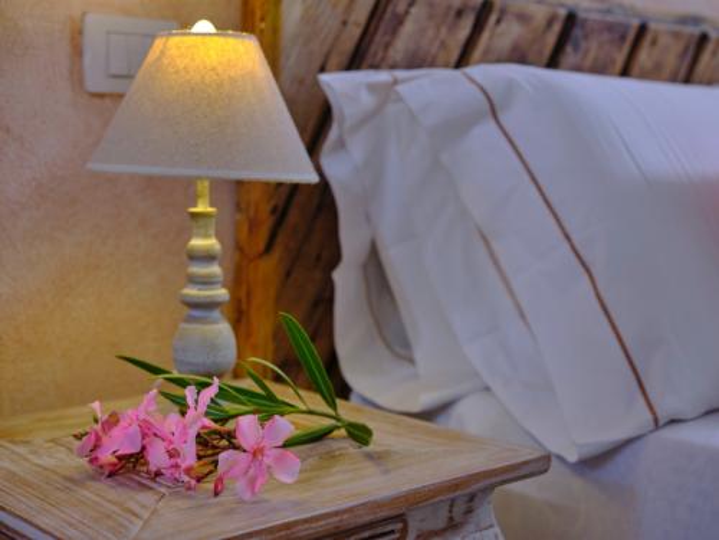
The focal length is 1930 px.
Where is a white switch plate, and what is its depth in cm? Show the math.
Pixel: (115, 49)
Edge pixels: (85, 88), (145, 19)
Apparent size = √((145 − 85)² + (88 − 19)²) = 91 px
Physical size ≈ 11.2 cm
Distance from the camera = focal length × physical size / apparent size = 1930 × 11.2 / 91 = 237.5 cm
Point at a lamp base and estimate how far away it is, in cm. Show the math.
Pixel: (204, 300)
Edge pixels: (203, 179), (204, 375)
Apparent size = √((204 − 203)² + (375 − 179)²) = 196 px
Physical size ≈ 23.0 cm
Distance from the camera = focal length × physical size / apparent size = 1930 × 23.0 / 196 = 226.5 cm
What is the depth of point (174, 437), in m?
1.961
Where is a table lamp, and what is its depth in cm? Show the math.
Pixel: (203, 141)
Edge pixels: (203, 20), (206, 372)
Apparent size = √((206 − 203)² + (372 − 20)²) = 352 px
Physical size ≈ 39.2 cm
Distance from the camera = focal length × physical size / apparent size = 1930 × 39.2 / 352 = 214.9 cm
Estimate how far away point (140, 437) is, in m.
1.959
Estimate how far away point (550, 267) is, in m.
2.359
